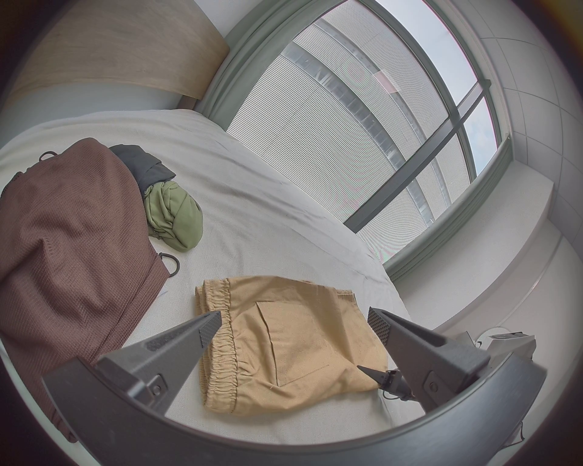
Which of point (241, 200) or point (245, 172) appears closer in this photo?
point (241, 200)

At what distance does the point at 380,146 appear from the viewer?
1.11 meters

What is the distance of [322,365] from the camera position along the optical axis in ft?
0.64

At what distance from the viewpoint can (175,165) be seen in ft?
1.05

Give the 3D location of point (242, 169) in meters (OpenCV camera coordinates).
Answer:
(-0.200, -0.262, 0.603)

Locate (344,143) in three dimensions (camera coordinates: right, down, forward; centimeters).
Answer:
(41.4, -70.6, 109.3)

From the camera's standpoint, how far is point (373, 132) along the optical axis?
1046 mm

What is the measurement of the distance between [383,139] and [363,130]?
215mm

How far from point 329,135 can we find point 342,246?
0.84 meters

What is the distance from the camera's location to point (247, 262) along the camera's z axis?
0.30m

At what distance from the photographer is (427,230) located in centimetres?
144.4

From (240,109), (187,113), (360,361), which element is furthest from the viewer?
(240,109)

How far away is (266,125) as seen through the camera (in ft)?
3.20

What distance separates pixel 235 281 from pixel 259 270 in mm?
121

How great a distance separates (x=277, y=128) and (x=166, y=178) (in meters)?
1.02

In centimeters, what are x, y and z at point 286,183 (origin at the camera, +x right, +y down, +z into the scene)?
(-2.9, -30.9, 95.0)

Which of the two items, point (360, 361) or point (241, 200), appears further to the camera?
point (241, 200)

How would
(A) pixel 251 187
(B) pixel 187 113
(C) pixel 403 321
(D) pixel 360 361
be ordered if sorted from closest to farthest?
(C) pixel 403 321 < (D) pixel 360 361 < (A) pixel 251 187 < (B) pixel 187 113

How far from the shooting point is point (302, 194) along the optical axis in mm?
1056

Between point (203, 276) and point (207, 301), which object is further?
point (203, 276)

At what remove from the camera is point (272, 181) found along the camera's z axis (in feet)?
2.53

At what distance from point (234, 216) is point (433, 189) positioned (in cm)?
186.1
